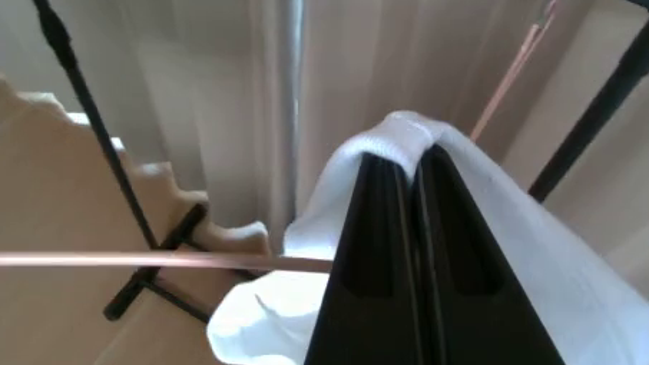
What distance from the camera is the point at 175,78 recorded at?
3.131 ft

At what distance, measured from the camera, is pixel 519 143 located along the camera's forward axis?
2.314ft

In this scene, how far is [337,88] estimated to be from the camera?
79.0 centimetres

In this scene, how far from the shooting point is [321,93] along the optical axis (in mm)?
821

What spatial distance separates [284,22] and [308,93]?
0.541 ft

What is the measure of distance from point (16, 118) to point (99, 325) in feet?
2.910

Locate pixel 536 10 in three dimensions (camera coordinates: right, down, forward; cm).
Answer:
(25.4, -20.6, 51.9)

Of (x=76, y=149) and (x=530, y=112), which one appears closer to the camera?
(x=530, y=112)

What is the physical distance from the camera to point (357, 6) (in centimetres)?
63.1

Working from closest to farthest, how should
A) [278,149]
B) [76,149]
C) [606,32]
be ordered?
[606,32], [278,149], [76,149]

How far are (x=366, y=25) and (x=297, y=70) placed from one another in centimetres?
17.9

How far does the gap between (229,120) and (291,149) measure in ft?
0.464

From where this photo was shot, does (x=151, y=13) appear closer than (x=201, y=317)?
Yes

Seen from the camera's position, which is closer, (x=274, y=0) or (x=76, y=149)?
(x=274, y=0)

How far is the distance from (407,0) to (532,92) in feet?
0.708

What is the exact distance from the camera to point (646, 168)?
0.602m

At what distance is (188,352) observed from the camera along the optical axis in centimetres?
122.3

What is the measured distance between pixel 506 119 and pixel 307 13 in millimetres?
341

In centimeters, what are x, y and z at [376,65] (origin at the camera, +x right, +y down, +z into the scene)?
(8.1, -18.3, 70.4)

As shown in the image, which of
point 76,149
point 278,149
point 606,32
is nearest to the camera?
point 606,32

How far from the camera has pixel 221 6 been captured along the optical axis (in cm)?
73.6

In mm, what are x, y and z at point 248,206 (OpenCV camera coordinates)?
(-207, 66, 1297)

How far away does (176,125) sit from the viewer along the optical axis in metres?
1.107
